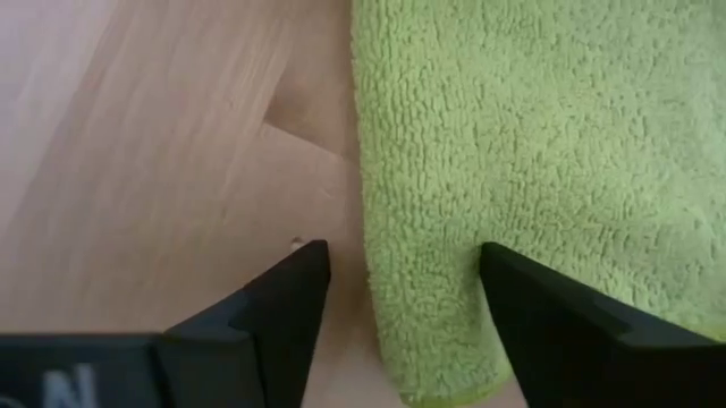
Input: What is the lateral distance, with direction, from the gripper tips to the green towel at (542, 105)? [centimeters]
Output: Close to 4.5cm to the right.
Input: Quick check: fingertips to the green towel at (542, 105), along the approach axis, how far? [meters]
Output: The green towel at (542, 105): 0.021m.
